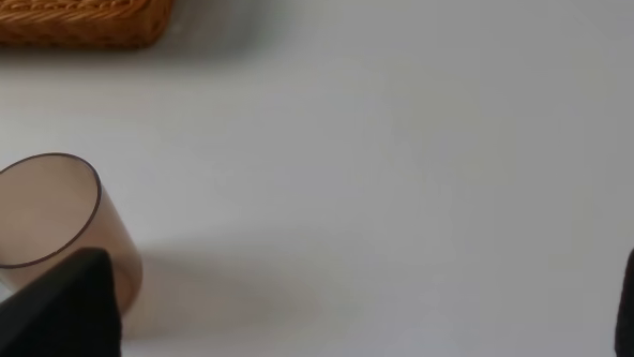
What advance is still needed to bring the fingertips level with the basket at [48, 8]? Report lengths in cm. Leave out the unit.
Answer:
38.0
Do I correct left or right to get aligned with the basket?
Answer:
left
